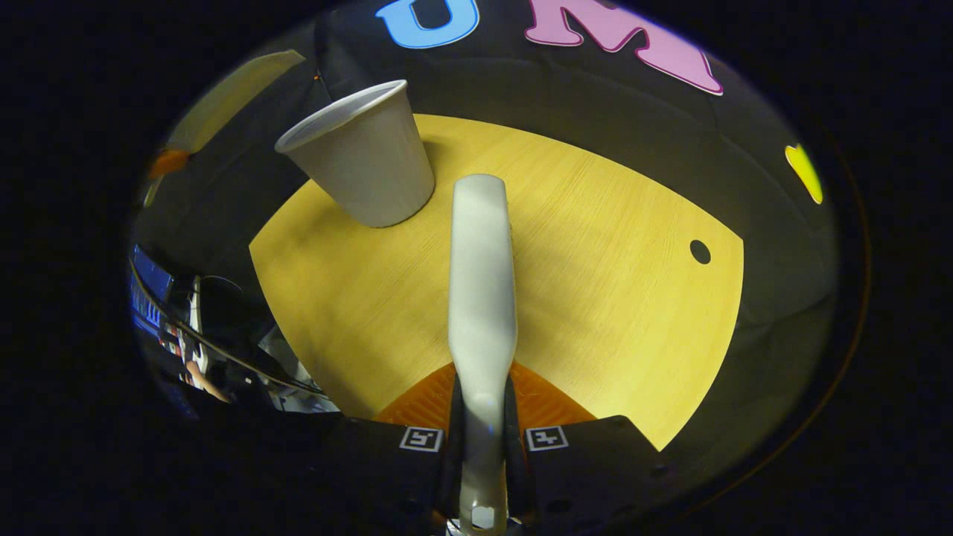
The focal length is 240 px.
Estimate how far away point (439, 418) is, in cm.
8.2
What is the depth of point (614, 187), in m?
0.332
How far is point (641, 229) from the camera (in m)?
0.297
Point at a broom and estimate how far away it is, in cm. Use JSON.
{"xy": [482, 298], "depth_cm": 11.4}
